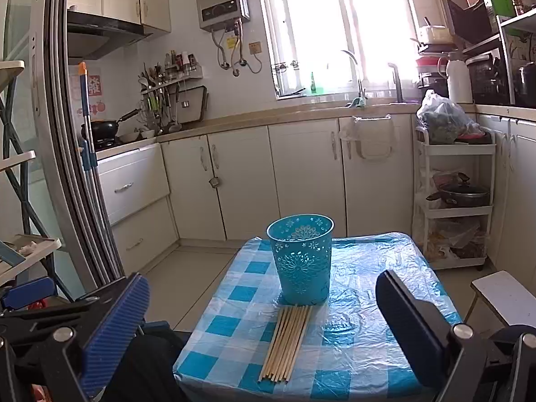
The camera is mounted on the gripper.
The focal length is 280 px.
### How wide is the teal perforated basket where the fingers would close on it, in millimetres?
108

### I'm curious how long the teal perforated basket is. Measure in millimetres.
193

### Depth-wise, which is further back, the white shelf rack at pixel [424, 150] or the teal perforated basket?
white shelf rack

